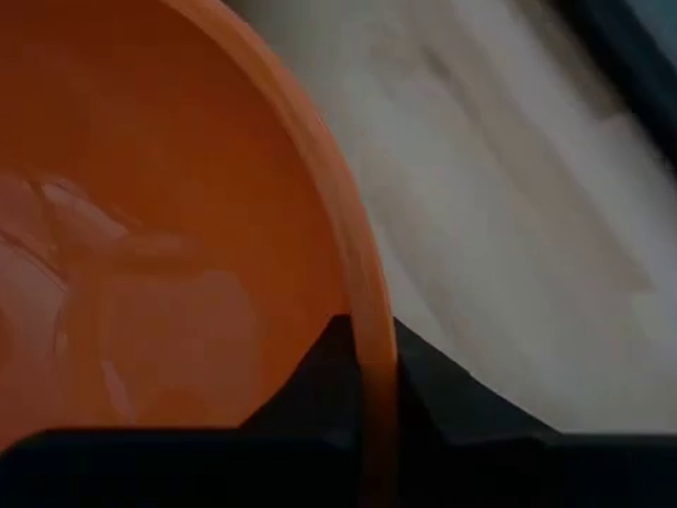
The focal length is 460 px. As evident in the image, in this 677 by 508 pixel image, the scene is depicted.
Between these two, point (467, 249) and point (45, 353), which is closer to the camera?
point (45, 353)

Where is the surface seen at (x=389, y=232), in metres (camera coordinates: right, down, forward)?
(0.024, -0.010, 0.221)

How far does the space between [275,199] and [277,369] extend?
0.05 meters

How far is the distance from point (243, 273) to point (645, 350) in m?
0.19

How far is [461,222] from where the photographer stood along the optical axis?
222 millimetres

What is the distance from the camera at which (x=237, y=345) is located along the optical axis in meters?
0.14

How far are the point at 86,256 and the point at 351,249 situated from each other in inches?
4.38

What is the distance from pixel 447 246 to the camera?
22.0cm

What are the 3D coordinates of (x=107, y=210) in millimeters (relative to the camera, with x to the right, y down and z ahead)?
(-80, -15, 155)

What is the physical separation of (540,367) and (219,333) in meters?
0.15

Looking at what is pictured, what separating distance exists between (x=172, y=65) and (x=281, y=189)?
0.05 m

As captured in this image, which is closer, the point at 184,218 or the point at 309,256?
the point at 309,256

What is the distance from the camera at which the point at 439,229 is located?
221mm

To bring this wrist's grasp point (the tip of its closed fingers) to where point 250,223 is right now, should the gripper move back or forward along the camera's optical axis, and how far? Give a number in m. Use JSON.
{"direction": "forward", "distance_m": 0.027}

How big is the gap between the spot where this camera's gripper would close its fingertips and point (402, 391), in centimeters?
3.3

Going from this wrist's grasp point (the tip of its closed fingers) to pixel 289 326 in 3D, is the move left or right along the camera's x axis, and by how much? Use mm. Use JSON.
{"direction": "left", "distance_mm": 20}

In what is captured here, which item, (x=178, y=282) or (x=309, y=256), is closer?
(x=309, y=256)

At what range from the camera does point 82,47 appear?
0.441 ft

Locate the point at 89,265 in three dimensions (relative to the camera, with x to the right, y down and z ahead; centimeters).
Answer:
(-8.7, 0.4, 15.6)

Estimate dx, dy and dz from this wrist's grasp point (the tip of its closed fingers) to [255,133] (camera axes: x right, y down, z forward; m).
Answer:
(-0.028, -0.052, 0.015)

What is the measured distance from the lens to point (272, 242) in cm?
13.2

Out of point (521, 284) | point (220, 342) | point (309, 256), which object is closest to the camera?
point (309, 256)

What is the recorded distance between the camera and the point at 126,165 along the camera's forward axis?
148mm

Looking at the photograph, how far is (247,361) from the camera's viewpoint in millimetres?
138

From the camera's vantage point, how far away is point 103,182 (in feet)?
0.50

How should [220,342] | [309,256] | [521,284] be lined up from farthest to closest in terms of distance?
[521,284], [220,342], [309,256]

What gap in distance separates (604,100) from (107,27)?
225mm
